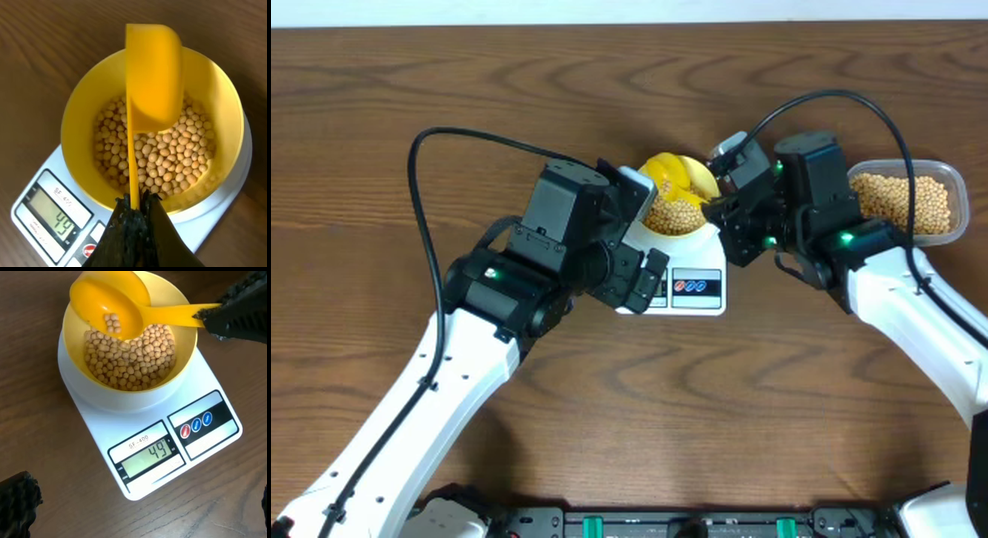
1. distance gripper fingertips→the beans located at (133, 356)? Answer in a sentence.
The gap between the jaw tips and the beans located at (133, 356) is about 165 millimeters.
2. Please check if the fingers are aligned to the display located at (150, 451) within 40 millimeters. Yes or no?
no
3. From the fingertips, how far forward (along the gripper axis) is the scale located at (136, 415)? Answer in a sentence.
Along the gripper's pointing direction, the scale located at (136, 415) lies ahead of the fingertips by 153 millimeters.
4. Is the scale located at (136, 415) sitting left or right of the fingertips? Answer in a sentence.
For alignment with the scale located at (136, 415), the direction of travel is left.
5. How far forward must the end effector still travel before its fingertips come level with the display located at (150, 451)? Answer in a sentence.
The fingertips would come level with the display located at (150, 451) after a forward move of 136 millimeters.
